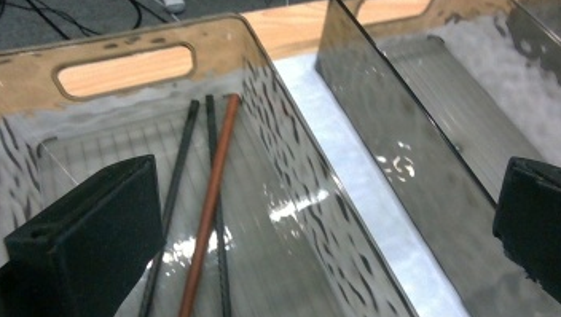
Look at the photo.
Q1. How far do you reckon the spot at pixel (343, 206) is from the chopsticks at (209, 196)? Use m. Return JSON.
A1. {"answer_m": 0.096}

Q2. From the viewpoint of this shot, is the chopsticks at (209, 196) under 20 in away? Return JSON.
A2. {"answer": true}

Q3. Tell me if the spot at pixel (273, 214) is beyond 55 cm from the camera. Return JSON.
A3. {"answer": false}

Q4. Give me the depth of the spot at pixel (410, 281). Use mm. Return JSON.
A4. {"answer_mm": 222}

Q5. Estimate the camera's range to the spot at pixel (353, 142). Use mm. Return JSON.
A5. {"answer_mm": 276}

